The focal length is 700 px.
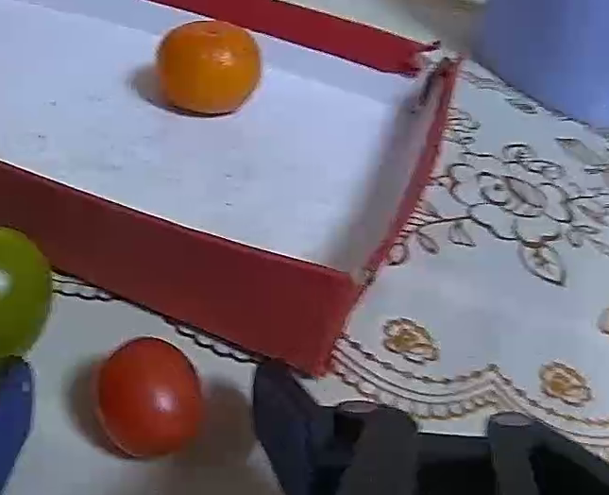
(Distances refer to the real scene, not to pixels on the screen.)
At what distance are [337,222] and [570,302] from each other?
0.092 metres

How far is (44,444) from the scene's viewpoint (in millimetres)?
151

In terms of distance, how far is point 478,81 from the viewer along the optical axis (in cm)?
40.9

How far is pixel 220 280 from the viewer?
17.6cm

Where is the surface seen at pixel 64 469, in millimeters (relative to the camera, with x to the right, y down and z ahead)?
(-52, 51, 148)

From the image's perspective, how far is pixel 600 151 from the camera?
1.216 ft

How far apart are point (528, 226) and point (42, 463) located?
0.690 feet

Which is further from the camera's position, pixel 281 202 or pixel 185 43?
pixel 185 43

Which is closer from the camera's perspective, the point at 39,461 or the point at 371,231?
the point at 39,461

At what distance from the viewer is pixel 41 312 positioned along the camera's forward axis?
0.159m

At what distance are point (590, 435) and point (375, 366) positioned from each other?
0.070m

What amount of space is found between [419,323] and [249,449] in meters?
0.076

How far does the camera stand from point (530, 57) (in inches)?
15.84

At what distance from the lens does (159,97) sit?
294 mm

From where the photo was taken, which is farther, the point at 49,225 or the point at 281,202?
the point at 281,202

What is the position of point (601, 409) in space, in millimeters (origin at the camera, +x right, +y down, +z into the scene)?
(95, 50, 204)

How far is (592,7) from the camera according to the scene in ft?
1.205

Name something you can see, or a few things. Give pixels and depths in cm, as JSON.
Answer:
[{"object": "red tomato", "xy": [148, 398], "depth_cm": 14.8}, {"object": "tablecloth", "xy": [576, 237], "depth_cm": 28.3}]
